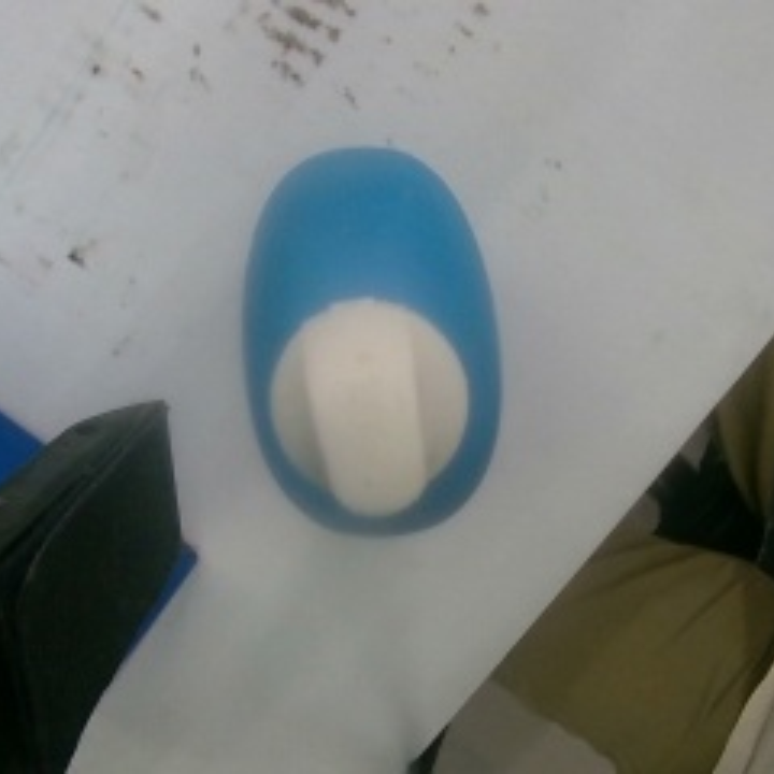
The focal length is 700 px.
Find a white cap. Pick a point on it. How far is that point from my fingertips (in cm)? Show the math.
Where the fingertips would meet: at (460, 434), depth: about 11.4 cm
White cap: at (369, 378), depth: about 10.8 cm
Ahead = object depth - fingertip depth = 10.8 - 11.4 = -0.6 cm
Right of the fingertips: about -1.4 cm
Down from the fingertips: about -0.9 cm
Straight-line distance = sqrt(ahead^2 + right^2 + down^2) = sqrt((-0.6)^2 + (-1.4)^2 + (-0.9)^2) = 1.8 cm
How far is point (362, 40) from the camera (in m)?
0.28
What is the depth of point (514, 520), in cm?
31.5
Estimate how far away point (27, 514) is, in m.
0.07
